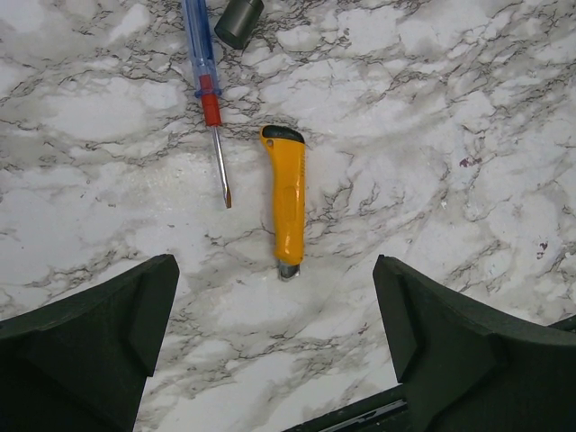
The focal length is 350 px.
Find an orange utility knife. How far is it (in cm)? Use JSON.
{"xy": [284, 144], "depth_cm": 30.7}
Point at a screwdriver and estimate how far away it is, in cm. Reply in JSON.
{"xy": [196, 24], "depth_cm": 28.8}
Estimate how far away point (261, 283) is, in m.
0.343
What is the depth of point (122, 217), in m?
0.317
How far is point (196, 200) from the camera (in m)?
0.324
